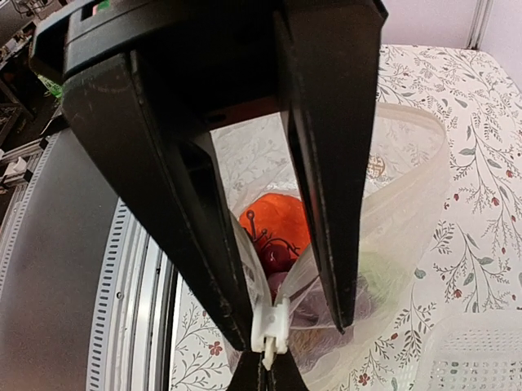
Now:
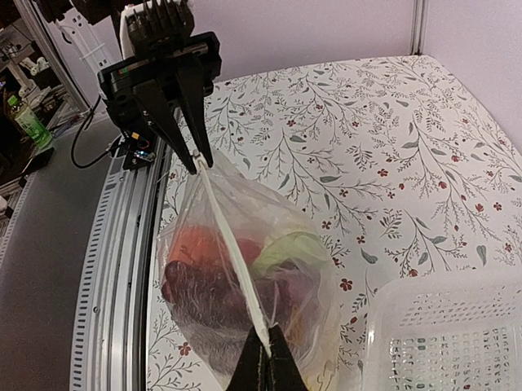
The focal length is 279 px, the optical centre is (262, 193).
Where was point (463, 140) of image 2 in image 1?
[518, 154]
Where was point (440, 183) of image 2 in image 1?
[493, 199]
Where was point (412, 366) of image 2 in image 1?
[441, 388]
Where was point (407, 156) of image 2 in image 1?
[464, 164]
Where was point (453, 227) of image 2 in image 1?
[500, 249]
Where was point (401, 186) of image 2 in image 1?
[456, 196]
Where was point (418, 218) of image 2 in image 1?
[469, 235]
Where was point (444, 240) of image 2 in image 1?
[490, 262]
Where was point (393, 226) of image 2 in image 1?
[444, 241]
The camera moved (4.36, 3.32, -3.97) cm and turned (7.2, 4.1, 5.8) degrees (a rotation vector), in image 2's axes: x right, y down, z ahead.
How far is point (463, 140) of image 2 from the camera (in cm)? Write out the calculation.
In image 1: (518, 154)
Lens distortion: too large to triangulate
Depth by eye ≈ 42.9 cm
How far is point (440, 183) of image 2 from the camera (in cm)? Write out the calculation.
In image 1: (493, 199)
Lens distortion: too large to triangulate
Depth by eye ≈ 38.8 cm
